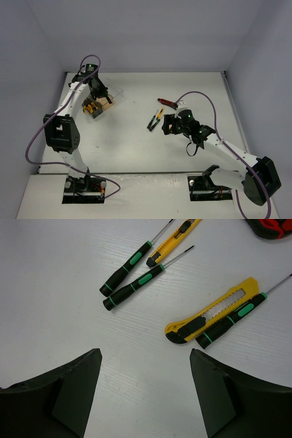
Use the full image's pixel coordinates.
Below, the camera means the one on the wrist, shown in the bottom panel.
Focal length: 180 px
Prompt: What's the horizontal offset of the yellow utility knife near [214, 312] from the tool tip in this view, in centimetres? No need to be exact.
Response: It comes to 9 cm to the right.

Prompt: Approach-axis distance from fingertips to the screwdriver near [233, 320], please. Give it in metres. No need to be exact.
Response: It's 0.07 m.

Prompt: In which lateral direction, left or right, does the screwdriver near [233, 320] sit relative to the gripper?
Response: right

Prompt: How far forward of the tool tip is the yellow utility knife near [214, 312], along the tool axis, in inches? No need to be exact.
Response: 3 in more.

